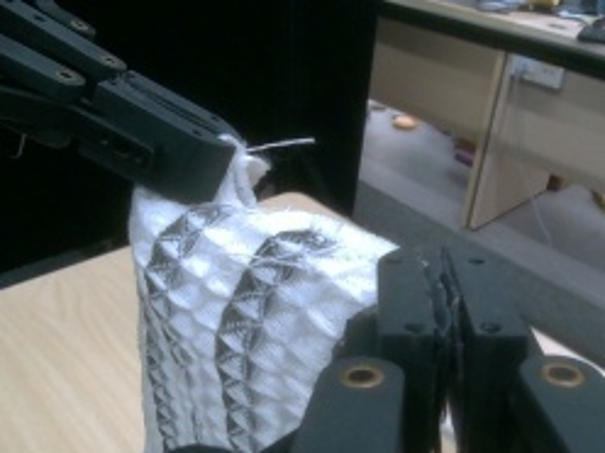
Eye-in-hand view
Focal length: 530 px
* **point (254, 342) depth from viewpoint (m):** 0.1
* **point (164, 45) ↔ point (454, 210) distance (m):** 1.2
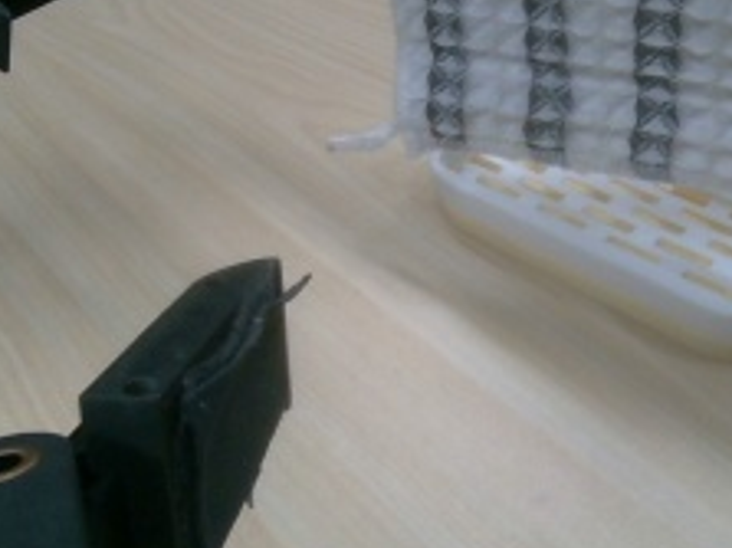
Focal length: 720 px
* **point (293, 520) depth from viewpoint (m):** 0.2
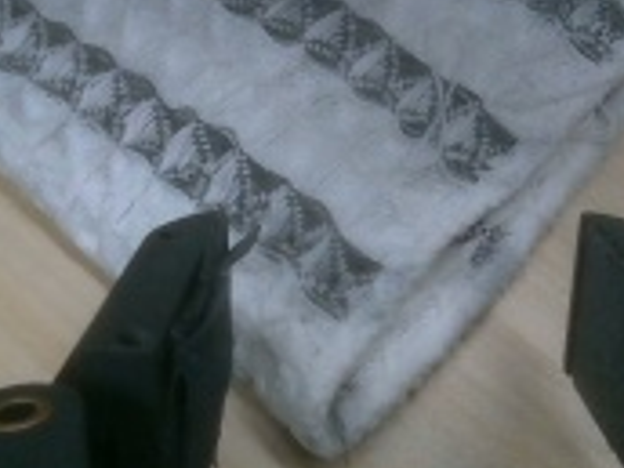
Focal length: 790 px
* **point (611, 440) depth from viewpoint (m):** 0.1
